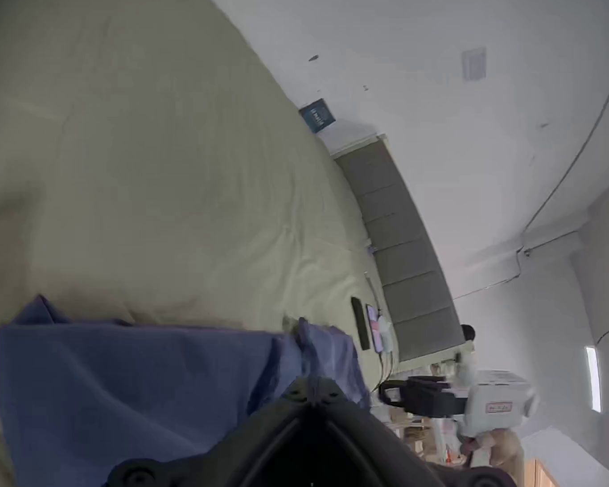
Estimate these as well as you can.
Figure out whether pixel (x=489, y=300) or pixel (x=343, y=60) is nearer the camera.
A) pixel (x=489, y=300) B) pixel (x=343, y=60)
B
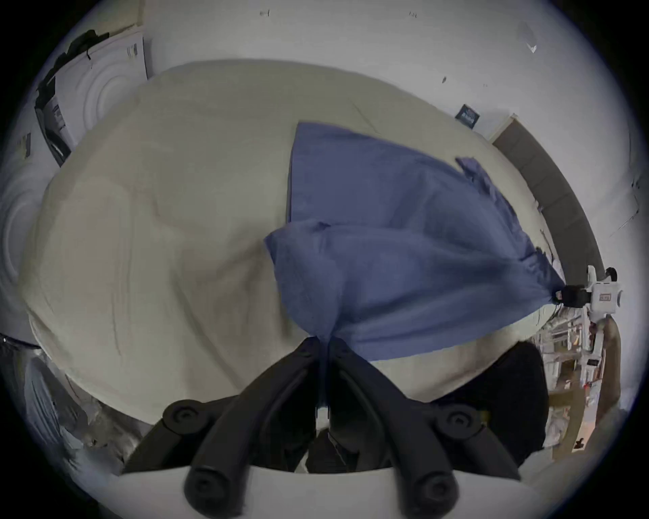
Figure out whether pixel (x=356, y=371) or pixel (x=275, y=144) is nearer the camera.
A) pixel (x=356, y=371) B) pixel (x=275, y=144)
A
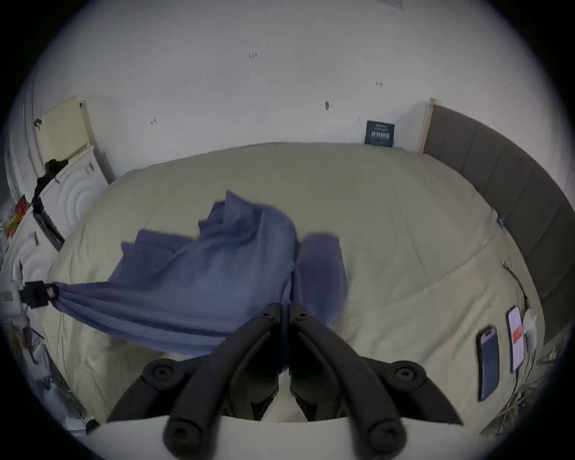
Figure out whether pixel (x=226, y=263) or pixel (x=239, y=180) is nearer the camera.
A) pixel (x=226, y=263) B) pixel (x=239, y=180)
A
